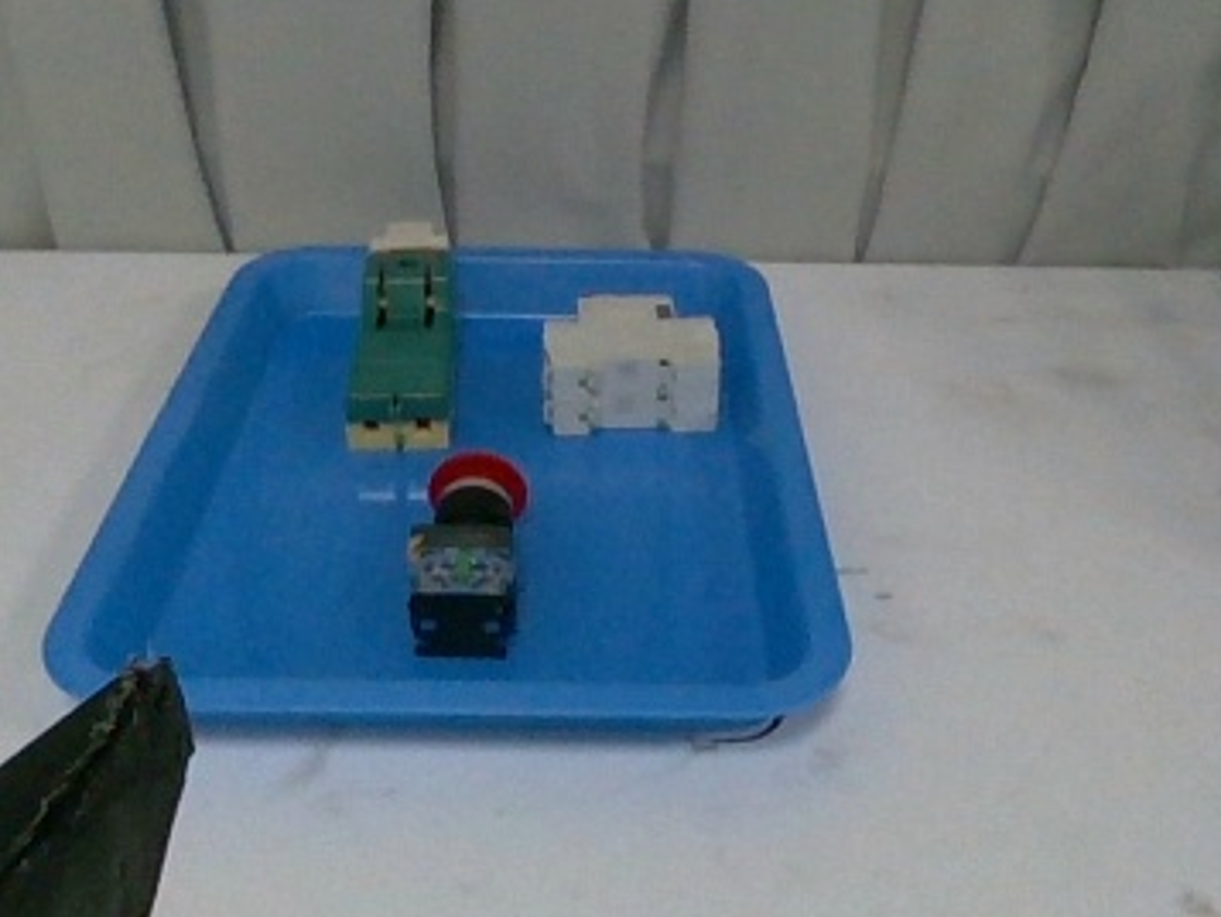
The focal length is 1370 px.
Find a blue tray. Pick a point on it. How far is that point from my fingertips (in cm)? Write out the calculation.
Where the fingertips would meet: at (713, 680), depth ≈ 10.2 cm
Blue tray: at (237, 583), depth ≈ 51.2 cm
Ahead = object depth - fingertip depth = 51.2 - 10.2 = 41.0 cm
Right of the fingertips ≈ -14.2 cm
Down from the fingertips ≈ 5.0 cm
Straight-line distance = √(ahead² + right² + down²) = √(41.0² + (-14.2)² + 5.0²) = 43.7 cm
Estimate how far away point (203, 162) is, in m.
0.712
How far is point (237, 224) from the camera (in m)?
0.719
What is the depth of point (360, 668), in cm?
48.0
